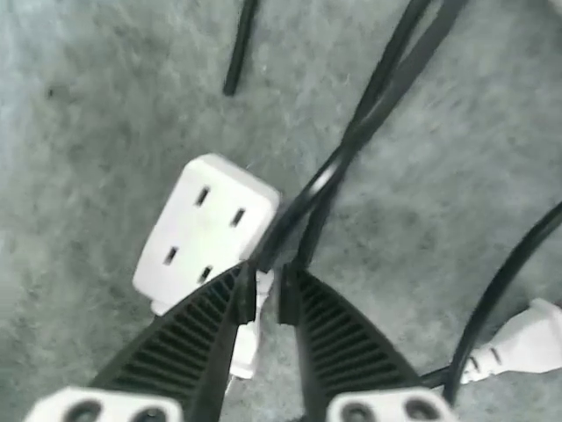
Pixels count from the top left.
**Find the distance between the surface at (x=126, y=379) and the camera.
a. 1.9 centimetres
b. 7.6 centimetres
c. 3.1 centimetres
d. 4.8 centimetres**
b. 7.6 centimetres

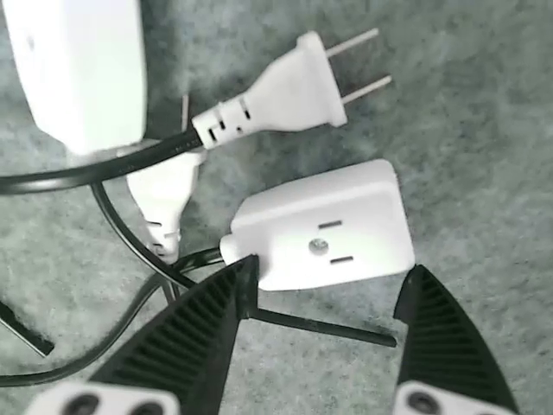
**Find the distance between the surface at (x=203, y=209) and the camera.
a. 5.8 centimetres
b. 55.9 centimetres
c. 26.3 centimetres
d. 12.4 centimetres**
d. 12.4 centimetres

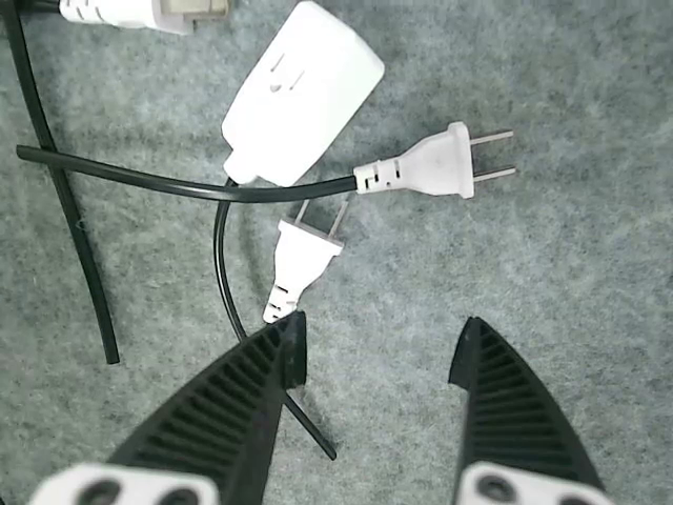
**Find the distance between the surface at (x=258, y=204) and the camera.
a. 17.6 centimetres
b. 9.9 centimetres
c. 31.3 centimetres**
a. 17.6 centimetres

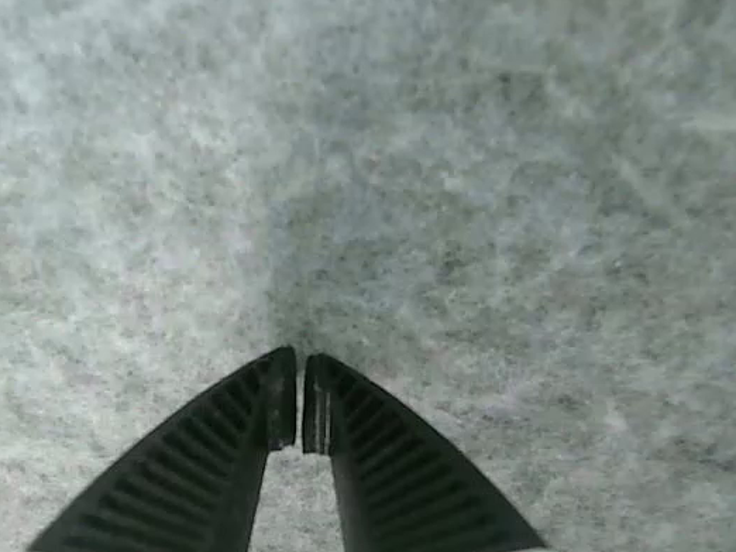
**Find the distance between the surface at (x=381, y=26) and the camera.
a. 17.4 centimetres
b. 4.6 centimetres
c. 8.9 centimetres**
c. 8.9 centimetres

